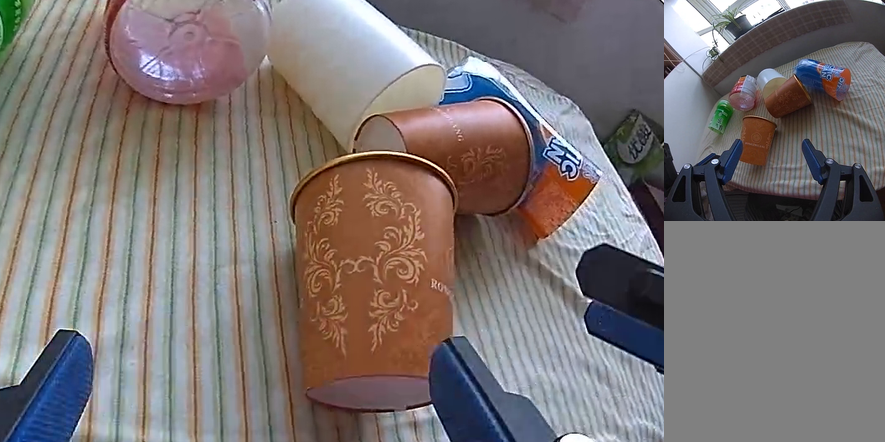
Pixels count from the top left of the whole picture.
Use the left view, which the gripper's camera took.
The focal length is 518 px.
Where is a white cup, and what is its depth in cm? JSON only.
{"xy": [351, 62], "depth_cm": 26.0}
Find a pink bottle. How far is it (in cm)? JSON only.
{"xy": [184, 33], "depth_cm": 23.8}
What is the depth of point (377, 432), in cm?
19.0
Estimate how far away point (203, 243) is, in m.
0.220
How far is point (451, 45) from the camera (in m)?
0.463
